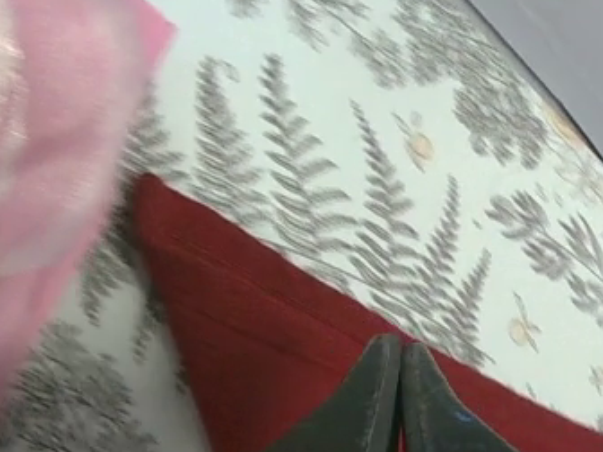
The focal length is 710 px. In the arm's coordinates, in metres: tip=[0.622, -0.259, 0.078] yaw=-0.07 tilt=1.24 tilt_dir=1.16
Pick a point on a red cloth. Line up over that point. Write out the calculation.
Red cloth: at (270, 339)
Where the gripper would land: (286, 369)
Gap right in the image ≈ -0.005 m
Gap up in the image ≈ 0.007 m
Image right, in the arm's axes = (cos(yaw), sin(yaw)) = (cos(-0.07), sin(-0.07)) = (0.998, -0.070)
Image up, in the arm's axes = (-sin(yaw), cos(yaw)) = (0.070, 0.998)
Move = gap right × image right + gap up × image up = -0.005 × (0.998, -0.070) + 0.007 × (0.070, 0.998) = (-0.005, 0.007) m
New position = tip + move = (0.622, -0.259) + (-0.005, 0.007) = (0.617, -0.252) m
Distance to move = √((-0.005)² + 0.007²) = 0.009 m
Lined up already (within 0.02 m)? 0.009 < 0.02, so yes
